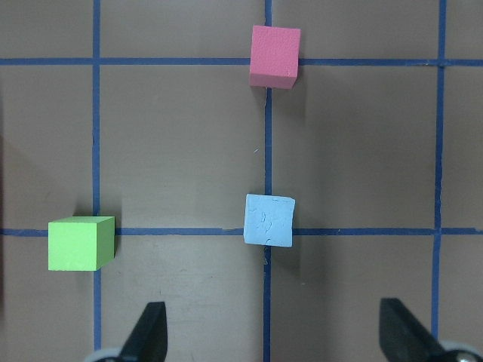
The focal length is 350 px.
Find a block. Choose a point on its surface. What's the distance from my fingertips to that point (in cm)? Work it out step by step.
Where the fingertips would meet: pixel (270, 307), depth ≈ 16.0 cm
Block: pixel (274, 59), depth ≈ 42.9 cm
Forward = object depth − fingertip depth = 42.9 − 16.0 = 26.9 cm
Right of the fingertips ≈ 2.5 cm
Down from the fingertips ≈ -20.8 cm
Distance = √(forward² + right² + down²) = √(26.9² + 2.5² + (-20.8)²) = 34.1 cm
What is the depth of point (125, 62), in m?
0.488
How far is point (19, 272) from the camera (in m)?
0.494
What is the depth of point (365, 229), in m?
0.495
